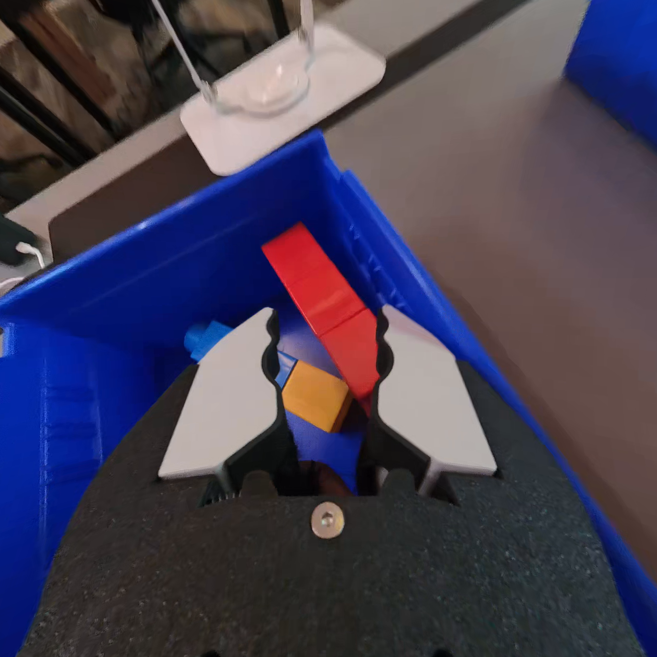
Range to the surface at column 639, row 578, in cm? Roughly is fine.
Approximately 7 centimetres
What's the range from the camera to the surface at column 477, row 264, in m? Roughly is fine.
Approximately 0.21 metres
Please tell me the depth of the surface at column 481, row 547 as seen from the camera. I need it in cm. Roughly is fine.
Approximately 5 centimetres
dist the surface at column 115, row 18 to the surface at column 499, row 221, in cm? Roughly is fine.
Approximately 194 centimetres
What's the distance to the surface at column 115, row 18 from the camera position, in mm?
Approximately 1212 millimetres
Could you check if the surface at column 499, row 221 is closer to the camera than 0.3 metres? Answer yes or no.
Yes
